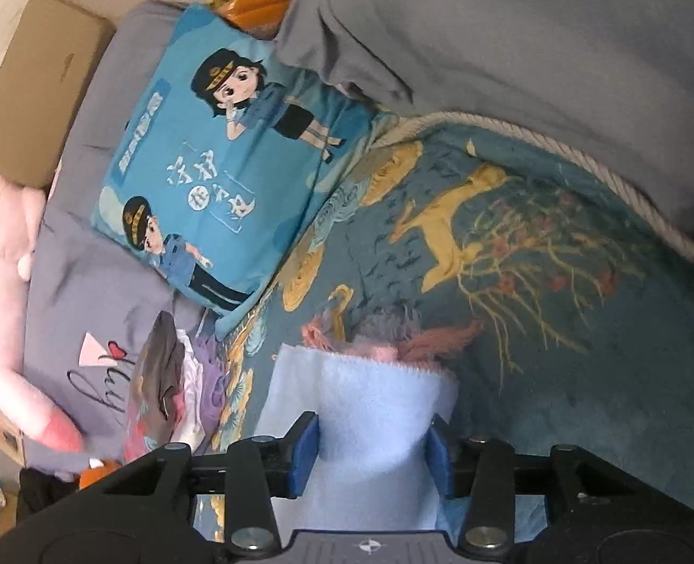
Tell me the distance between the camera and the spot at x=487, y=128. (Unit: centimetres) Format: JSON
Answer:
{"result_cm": 25.8}
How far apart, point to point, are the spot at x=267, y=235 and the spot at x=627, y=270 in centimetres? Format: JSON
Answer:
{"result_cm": 41.1}
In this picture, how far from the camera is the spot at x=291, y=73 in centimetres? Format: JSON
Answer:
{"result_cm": 47.2}
